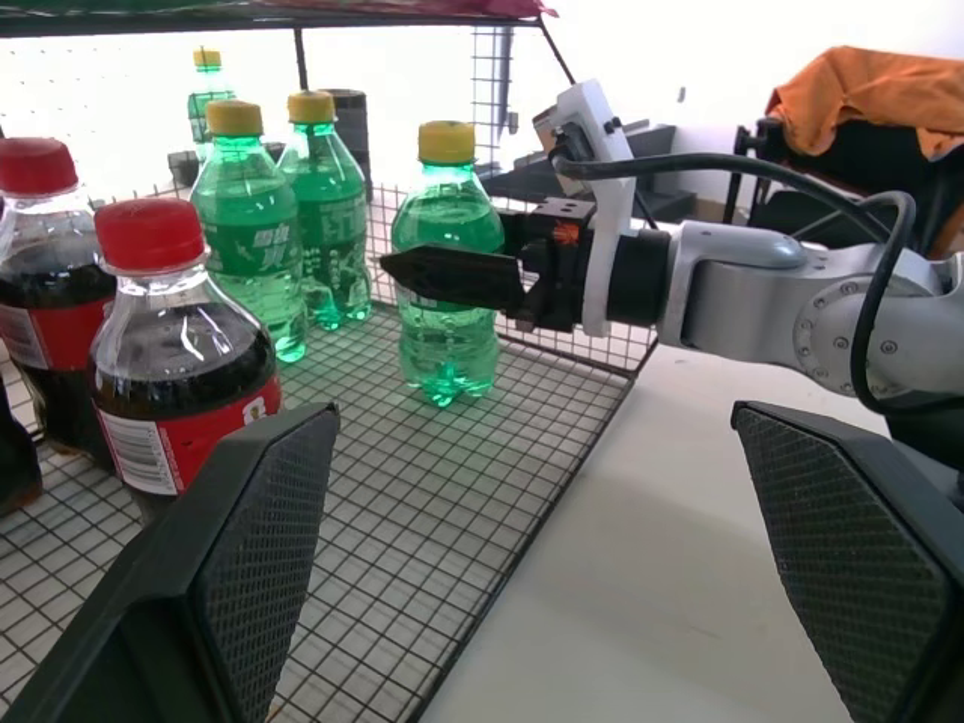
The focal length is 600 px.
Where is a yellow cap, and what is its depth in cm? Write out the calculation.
Location: (448, 143)
Endpoints: (419, 142), (473, 142)
Apparent span = 473 - 419 = 54 px
Real span ~ 2.6 cm
Depth = focal length * real span / apparent span = 600 * 2.6 / 54 = 28.9 cm
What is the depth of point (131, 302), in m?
0.19
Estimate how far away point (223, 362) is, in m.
0.20
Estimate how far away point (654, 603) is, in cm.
25.3
